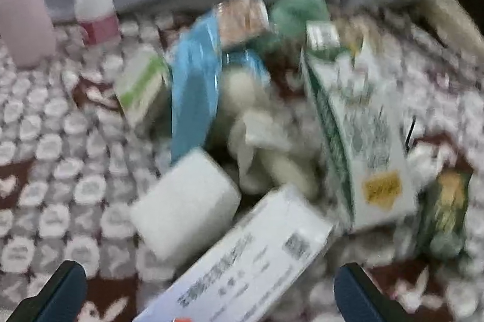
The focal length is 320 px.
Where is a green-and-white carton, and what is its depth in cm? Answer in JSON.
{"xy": [361, 133], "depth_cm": 17.7}
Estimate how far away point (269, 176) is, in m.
0.209
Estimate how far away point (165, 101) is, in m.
0.243
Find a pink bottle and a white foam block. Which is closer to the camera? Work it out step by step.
Pink bottle: pixel (20, 9), depth ≈ 28.2 cm
White foam block: pixel (186, 201), depth ≈ 17.3 cm
Comparison: 17.3 < 28.2
Closer to the camera: white foam block
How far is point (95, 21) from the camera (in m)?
0.326
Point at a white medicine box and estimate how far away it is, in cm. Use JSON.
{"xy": [235, 285], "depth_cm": 16.0}
